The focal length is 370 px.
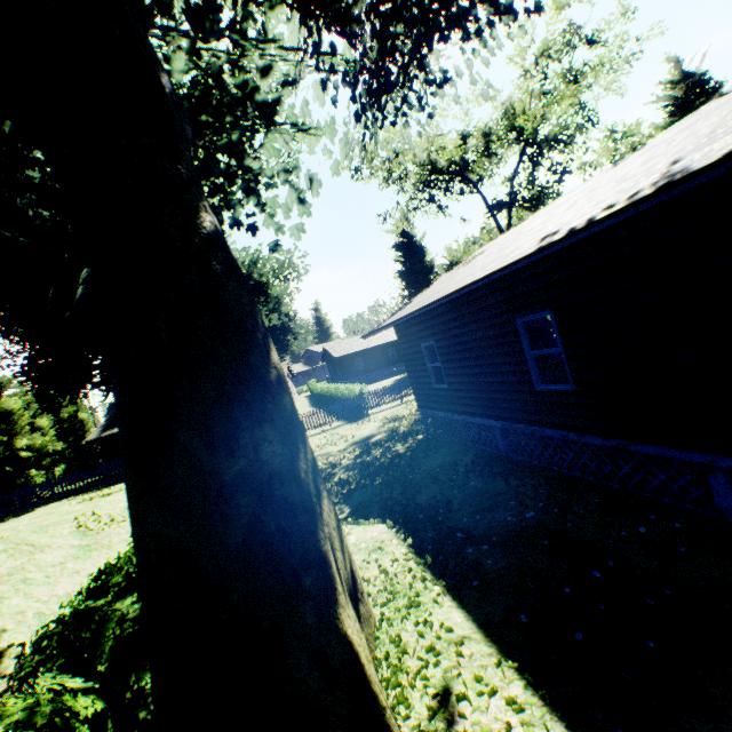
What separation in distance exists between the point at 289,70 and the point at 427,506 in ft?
40.1

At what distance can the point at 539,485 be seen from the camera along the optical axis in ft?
25.5

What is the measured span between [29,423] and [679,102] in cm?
6466

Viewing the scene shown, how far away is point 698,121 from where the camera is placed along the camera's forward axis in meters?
6.25

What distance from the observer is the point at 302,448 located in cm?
377

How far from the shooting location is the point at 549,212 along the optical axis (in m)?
9.54

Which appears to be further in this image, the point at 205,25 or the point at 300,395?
the point at 300,395

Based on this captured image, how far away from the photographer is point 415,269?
156 feet

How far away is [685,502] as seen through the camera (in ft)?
18.5

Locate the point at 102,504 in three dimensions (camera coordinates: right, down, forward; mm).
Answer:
(-8773, 4624, 12180)

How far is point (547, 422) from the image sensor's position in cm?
790

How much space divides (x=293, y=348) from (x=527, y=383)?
56788 mm

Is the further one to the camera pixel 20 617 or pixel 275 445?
pixel 20 617

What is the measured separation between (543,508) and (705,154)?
5.82m

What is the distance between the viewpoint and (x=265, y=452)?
3.22 meters

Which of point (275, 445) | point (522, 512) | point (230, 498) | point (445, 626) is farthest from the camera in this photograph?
point (522, 512)

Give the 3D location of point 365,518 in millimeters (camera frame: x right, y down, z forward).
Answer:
(-14, 3657, 8766)

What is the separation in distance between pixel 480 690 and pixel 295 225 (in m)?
11.8

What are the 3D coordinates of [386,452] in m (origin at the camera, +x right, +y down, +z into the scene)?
(0.76, 3.26, 13.81)

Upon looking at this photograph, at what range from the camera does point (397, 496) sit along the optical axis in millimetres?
9328

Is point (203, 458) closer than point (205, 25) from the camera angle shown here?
Yes

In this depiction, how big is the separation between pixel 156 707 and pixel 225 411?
8.95 feet

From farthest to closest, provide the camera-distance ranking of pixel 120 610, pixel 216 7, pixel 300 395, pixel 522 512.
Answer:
pixel 300 395 > pixel 216 7 > pixel 522 512 > pixel 120 610
